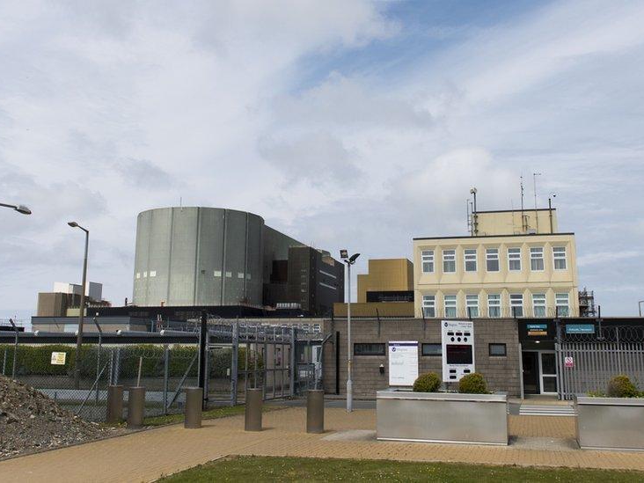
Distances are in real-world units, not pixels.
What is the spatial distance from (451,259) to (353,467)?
39466 mm

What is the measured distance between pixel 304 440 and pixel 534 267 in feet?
117

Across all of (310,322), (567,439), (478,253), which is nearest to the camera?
(567,439)

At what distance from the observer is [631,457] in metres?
14.5

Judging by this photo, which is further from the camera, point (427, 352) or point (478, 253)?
point (478, 253)

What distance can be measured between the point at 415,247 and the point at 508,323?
53.5ft

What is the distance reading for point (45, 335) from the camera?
51999 millimetres

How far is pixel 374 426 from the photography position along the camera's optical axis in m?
20.6

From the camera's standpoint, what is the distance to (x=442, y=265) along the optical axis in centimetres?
5110

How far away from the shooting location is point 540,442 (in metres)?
16.8

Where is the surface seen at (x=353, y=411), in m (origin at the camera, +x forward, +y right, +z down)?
(26.41, 1.16, 6.32)

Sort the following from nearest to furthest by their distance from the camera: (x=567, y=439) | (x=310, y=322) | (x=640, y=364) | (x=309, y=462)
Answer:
(x=309, y=462), (x=567, y=439), (x=640, y=364), (x=310, y=322)

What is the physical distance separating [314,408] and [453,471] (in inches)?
266

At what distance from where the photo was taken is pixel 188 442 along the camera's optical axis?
16.2m

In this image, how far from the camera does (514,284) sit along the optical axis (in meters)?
49.4

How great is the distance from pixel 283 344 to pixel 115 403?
46.0 ft

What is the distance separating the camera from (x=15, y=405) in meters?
16.6

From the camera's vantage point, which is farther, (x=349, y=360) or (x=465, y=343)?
(x=465, y=343)

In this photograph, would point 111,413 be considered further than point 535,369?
No

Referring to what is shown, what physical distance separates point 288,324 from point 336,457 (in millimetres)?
61221

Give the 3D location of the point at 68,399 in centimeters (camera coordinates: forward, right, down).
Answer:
(3018, -1096, 684)

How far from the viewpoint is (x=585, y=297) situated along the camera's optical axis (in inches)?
2622

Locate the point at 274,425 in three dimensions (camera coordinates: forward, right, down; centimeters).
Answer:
(2046, -137, 532)
